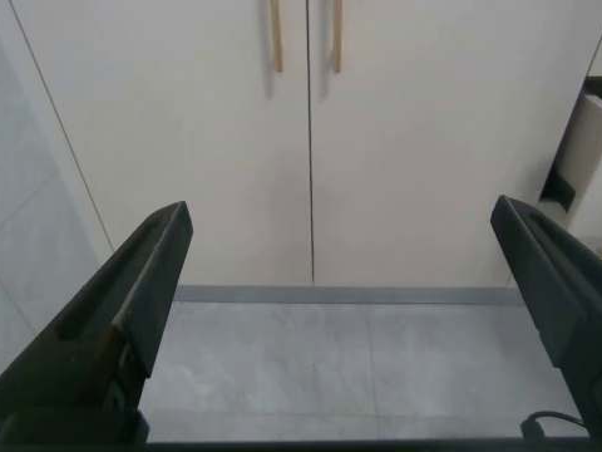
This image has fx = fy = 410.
line length pixel (332, 273) to pixel (379, 173) (millimetres): 259
pixel (149, 195) range from camera (millimetres): 752
pixel (496, 319) → pixel (380, 407) length (millimetres): 359
distance from camera to pixel (496, 319) (millimetres): 930
viewer distance to pixel (562, 39) (millimetres): 555
pixel (379, 173) distance from lens (millimetres): 705
real distance pixel (501, 427) to pixel (149, 195) (millimetres): 779
camera range to pixel (380, 407) (millimetres): 781
